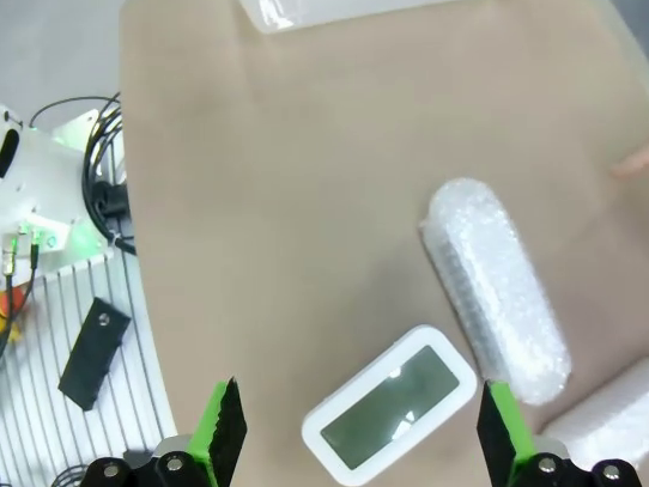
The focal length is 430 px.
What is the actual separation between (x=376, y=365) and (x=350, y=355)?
2.01 inches

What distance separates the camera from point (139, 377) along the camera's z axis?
52.4 centimetres

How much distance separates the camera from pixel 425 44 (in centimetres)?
42.7

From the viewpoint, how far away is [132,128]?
43.6 centimetres

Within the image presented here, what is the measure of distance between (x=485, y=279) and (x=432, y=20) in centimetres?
31.0

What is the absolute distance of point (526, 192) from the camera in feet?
1.253

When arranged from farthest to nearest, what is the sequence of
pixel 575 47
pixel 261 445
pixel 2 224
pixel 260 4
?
pixel 2 224, pixel 575 47, pixel 260 4, pixel 261 445

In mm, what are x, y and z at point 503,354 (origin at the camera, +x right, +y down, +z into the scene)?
(127, 78, 285)

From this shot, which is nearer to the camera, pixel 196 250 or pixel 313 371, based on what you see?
pixel 313 371

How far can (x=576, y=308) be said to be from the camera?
354 millimetres

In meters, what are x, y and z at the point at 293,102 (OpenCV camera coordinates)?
(-0.031, -0.143, 0.423)

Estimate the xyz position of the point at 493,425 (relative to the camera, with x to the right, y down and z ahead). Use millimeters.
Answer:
(53, 56, 120)

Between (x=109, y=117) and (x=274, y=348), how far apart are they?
42.6 cm

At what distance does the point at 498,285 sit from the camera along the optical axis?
0.289 meters

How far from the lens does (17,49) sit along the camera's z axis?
3.279 feet

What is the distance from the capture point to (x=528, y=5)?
1.412 ft

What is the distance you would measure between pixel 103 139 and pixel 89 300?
0.232 m

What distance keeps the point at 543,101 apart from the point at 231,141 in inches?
12.77

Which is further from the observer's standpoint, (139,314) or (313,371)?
(139,314)

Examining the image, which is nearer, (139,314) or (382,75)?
(382,75)

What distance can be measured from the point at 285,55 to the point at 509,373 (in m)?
0.376

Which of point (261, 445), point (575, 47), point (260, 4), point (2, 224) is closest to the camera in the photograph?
point (261, 445)

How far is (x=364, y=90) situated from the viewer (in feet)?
1.377
